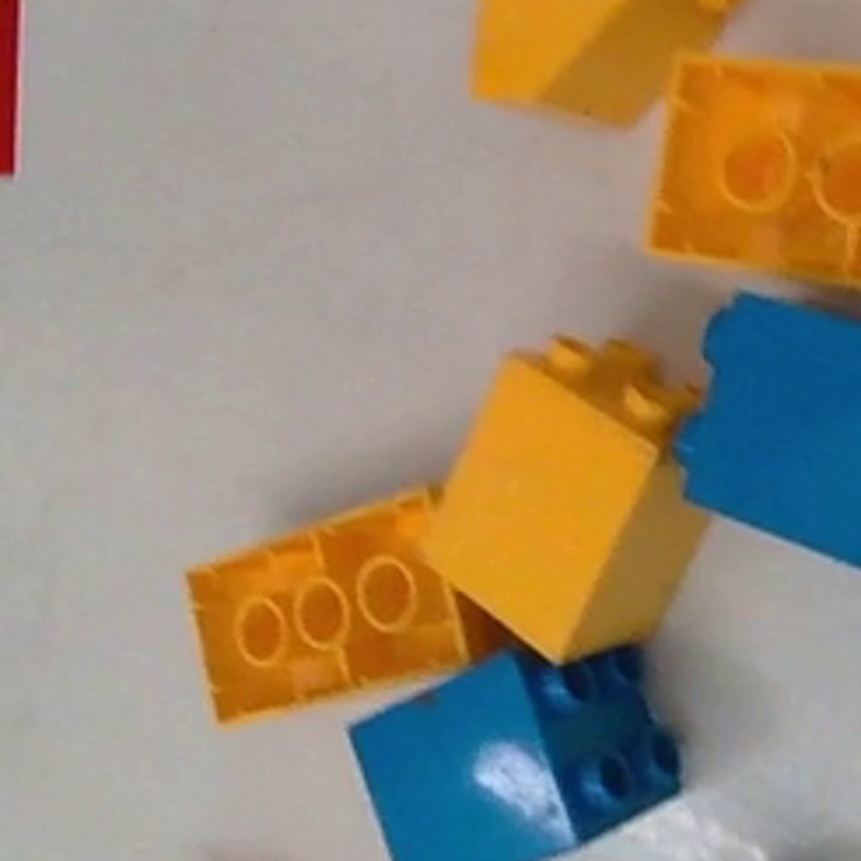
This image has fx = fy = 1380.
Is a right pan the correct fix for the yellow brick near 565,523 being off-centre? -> yes
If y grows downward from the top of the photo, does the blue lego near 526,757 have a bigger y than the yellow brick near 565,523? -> yes
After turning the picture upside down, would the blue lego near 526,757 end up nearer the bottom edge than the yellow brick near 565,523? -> no
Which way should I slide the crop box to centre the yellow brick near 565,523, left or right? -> right
